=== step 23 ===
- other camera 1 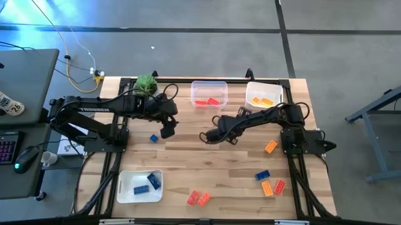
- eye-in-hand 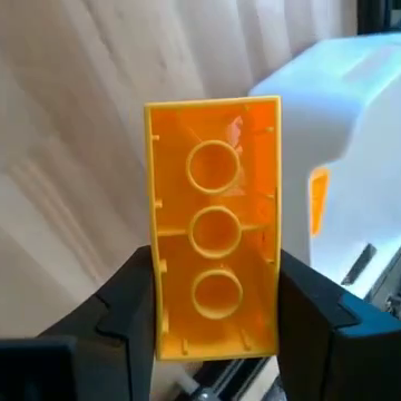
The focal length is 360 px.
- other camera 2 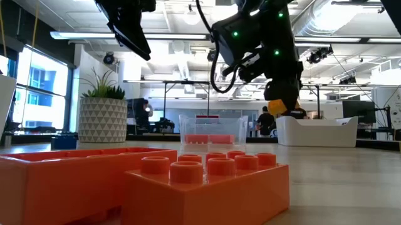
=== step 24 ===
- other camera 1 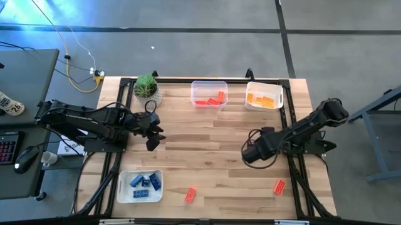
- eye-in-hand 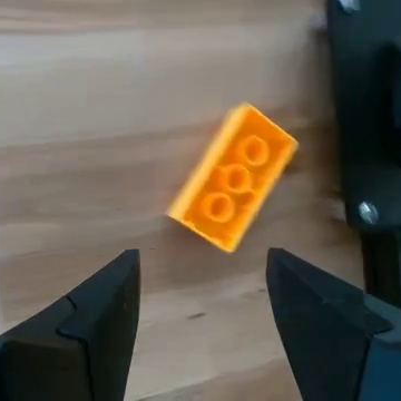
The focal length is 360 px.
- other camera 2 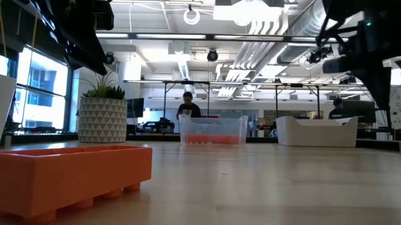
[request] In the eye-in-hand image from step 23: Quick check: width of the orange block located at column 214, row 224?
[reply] Roughly 1.2 in.
